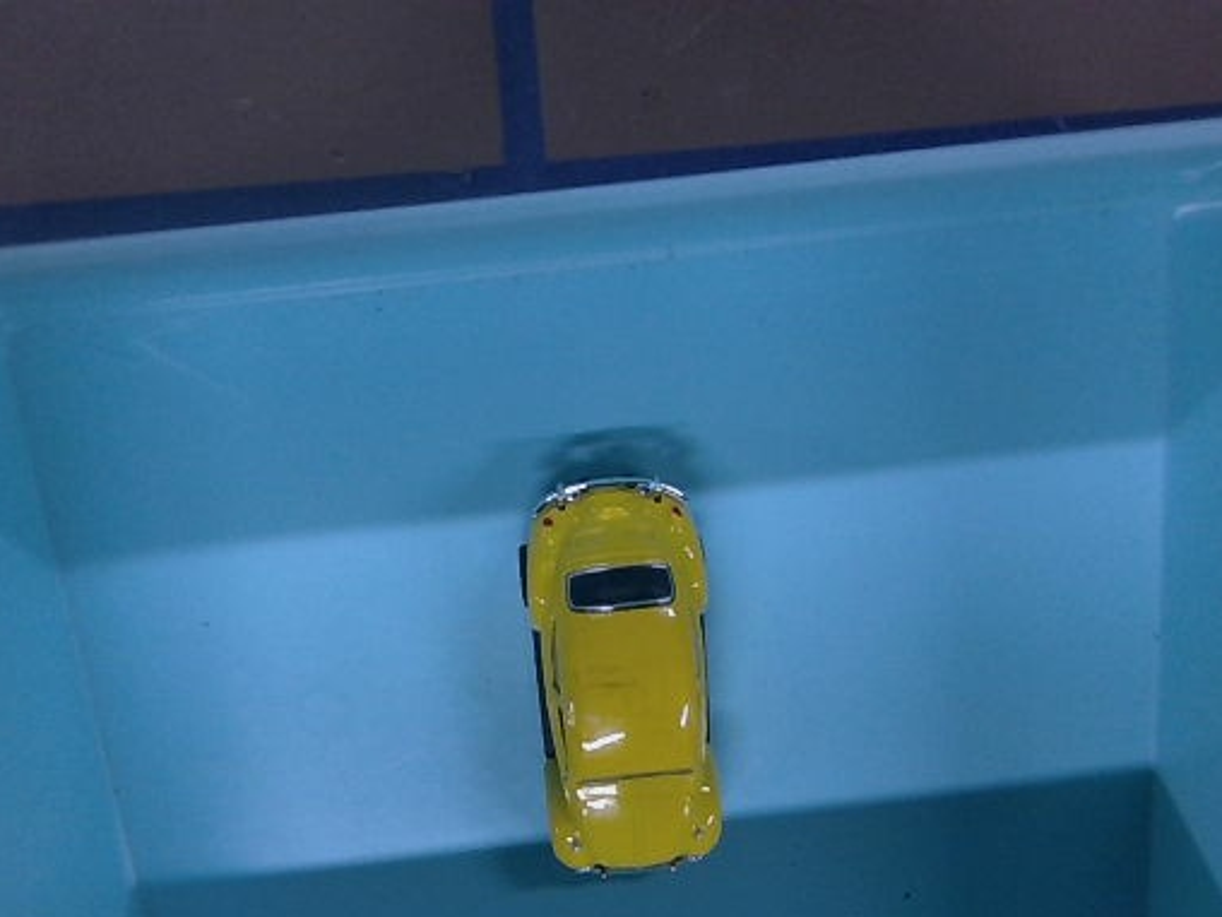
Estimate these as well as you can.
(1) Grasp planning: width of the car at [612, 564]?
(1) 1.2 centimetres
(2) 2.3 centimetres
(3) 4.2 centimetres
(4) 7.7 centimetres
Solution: (3) 4.2 centimetres
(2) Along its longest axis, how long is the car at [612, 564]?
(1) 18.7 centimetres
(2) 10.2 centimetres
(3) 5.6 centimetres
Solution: (2) 10.2 centimetres
